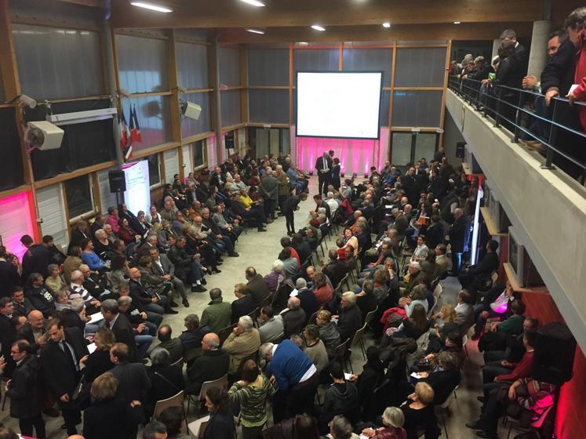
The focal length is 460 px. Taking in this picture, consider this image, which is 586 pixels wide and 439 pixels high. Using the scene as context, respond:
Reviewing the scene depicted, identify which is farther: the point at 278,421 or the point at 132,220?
the point at 132,220

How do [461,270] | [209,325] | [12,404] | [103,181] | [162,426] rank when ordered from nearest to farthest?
1. [162,426]
2. [12,404]
3. [209,325]
4. [461,270]
5. [103,181]

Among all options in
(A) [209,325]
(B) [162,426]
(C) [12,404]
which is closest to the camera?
(B) [162,426]

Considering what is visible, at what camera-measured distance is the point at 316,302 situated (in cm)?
638

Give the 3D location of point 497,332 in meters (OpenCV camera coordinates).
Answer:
(2.48, 1.37, 5.60)

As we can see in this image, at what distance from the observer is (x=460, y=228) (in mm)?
8727

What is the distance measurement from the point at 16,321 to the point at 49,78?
4.99 m

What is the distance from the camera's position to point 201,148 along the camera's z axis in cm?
1509

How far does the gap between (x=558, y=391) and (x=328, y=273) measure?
11.5 feet

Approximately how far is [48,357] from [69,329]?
1.71 ft

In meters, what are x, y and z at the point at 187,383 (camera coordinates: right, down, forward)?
(-1.20, 1.87, 5.26)

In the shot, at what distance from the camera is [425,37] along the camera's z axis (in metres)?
13.0

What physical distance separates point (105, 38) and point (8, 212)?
431 cm

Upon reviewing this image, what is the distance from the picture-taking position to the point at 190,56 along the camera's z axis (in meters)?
13.8

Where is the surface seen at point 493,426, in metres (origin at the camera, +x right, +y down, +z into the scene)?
(2.14, 2.21, 4.93)

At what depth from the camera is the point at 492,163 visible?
18.0ft

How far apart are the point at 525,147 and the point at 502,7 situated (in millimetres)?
5006

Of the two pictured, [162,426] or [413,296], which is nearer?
[162,426]

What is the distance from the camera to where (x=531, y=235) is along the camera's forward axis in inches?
138

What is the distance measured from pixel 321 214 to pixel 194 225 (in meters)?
2.68

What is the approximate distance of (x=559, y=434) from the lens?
184 inches

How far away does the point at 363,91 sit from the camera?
16.2 m

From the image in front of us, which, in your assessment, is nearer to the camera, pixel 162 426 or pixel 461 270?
pixel 162 426
